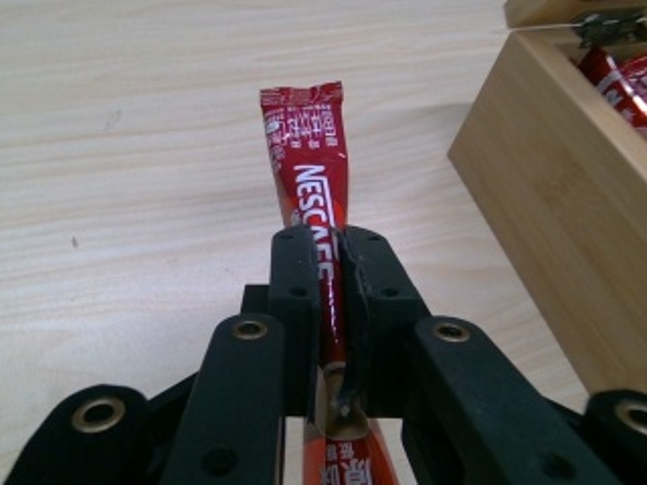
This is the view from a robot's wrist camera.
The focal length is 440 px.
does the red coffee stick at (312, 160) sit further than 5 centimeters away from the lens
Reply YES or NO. YES
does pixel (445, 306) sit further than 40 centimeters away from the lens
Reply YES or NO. NO
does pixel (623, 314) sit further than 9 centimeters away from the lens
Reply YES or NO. YES
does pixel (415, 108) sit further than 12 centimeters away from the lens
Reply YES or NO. YES
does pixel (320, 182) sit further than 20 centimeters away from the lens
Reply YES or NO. NO
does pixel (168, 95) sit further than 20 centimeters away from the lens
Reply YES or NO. YES
